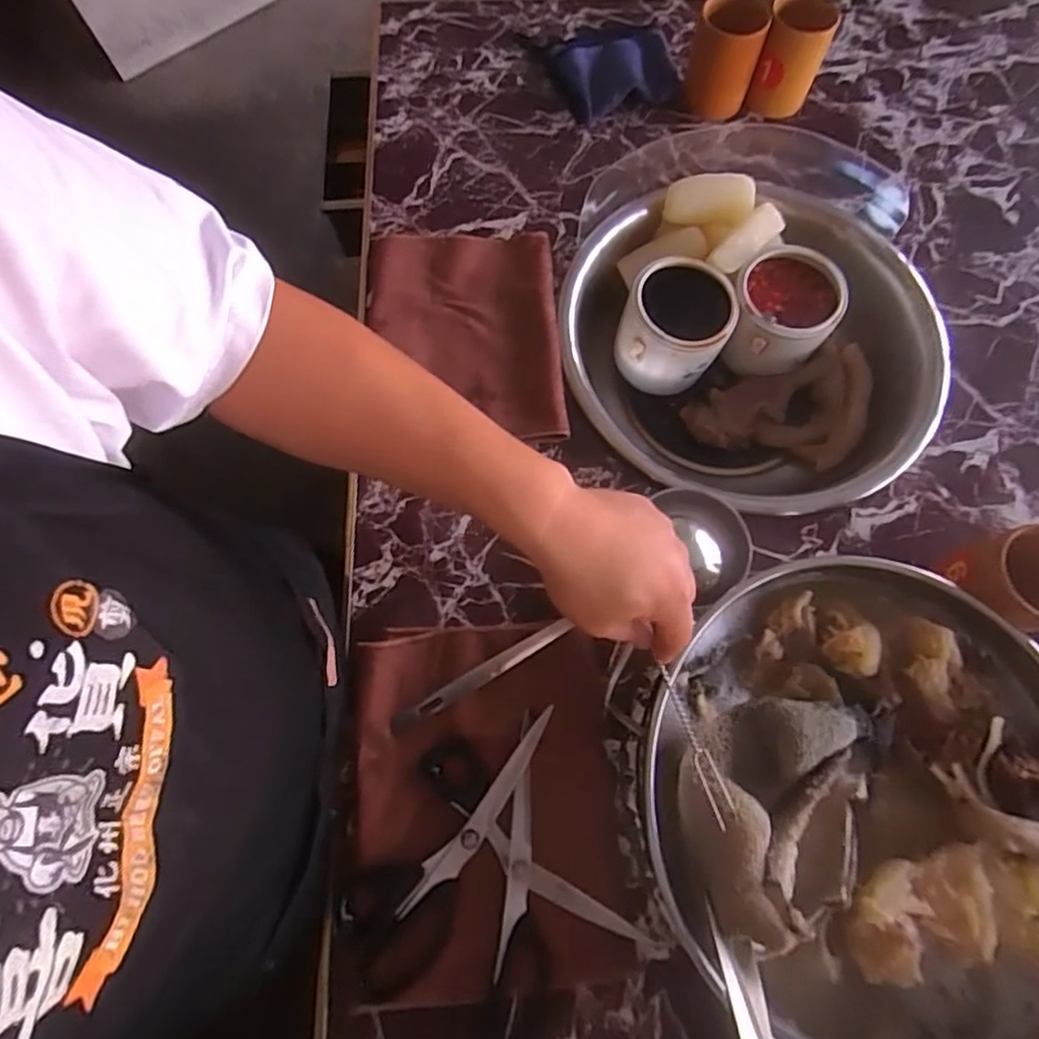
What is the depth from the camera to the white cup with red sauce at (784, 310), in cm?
79.3
